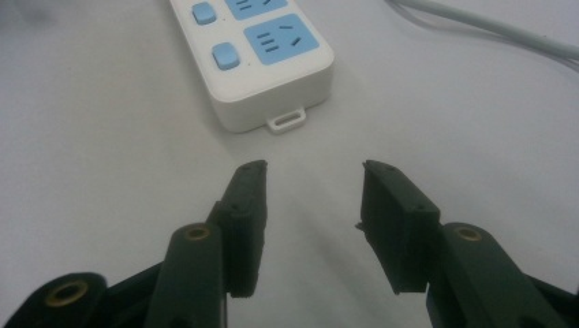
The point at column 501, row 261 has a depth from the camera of 2.3 inches.
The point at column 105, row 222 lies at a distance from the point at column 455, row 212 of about 6.9 inches.
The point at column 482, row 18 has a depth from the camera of 8.1 inches.
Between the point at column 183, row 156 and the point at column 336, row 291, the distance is 4.2 inches.
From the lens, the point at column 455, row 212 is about 5.7 inches away.
